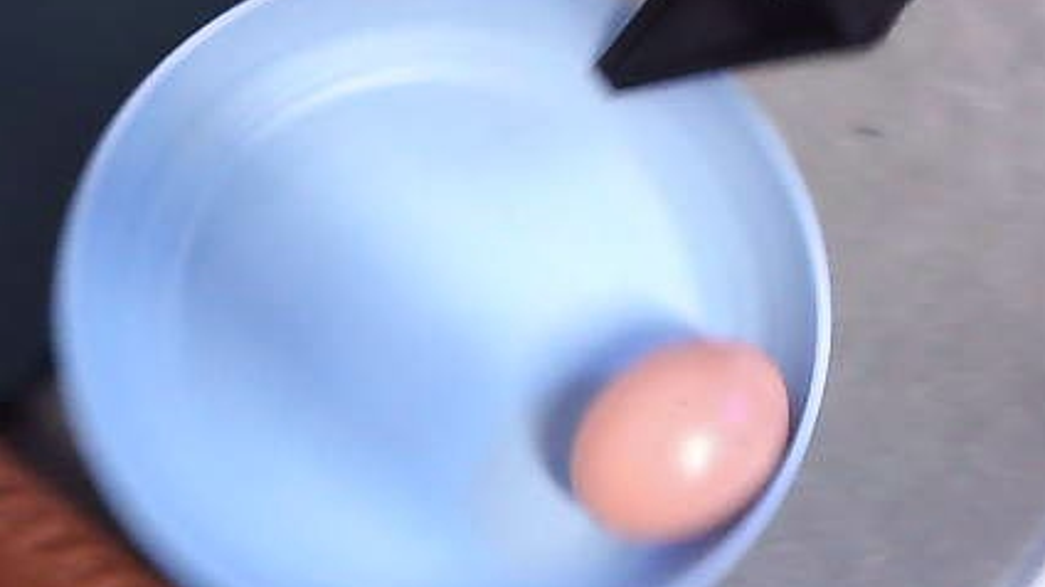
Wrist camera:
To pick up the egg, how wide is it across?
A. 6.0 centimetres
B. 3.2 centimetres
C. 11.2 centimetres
A
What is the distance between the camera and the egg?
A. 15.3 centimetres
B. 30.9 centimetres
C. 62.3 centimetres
B
